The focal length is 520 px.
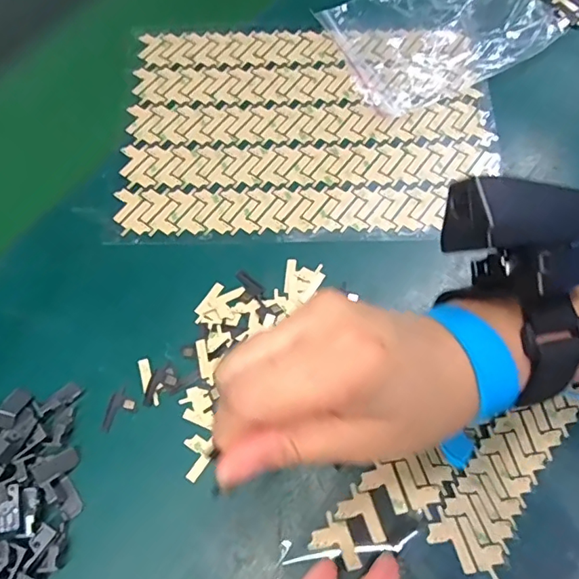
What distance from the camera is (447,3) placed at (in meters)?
0.384

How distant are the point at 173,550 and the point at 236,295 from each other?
0.454ft

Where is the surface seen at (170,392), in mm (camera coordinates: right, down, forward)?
(-64, 57, 283)

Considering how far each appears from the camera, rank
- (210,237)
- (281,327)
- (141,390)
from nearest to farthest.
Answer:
(281,327)
(141,390)
(210,237)

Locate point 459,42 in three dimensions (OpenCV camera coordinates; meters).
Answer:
(0.121, -0.174, 0.370)

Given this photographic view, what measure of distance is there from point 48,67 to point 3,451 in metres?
0.322

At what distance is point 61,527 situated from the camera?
0.255 meters

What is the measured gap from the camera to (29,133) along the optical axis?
41.9 centimetres

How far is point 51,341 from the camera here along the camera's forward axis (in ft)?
0.987

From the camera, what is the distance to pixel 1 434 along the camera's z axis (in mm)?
268

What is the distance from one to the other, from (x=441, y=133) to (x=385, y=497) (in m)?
0.241

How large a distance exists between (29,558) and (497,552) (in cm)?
21.7

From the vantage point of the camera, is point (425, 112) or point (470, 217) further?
point (425, 112)

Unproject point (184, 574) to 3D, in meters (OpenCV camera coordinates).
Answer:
(-0.051, 0.138, 0.246)

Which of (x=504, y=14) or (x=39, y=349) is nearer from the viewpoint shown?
(x=39, y=349)

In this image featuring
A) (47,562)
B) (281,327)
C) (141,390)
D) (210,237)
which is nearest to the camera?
(281,327)

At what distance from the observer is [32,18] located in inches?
18.38

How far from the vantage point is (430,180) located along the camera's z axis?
332 mm

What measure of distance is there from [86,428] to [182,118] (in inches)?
8.24

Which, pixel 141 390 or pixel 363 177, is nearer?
pixel 141 390

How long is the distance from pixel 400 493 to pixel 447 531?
2.3 centimetres

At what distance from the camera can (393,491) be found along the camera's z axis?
0.211 m

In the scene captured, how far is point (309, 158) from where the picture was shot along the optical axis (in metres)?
0.344
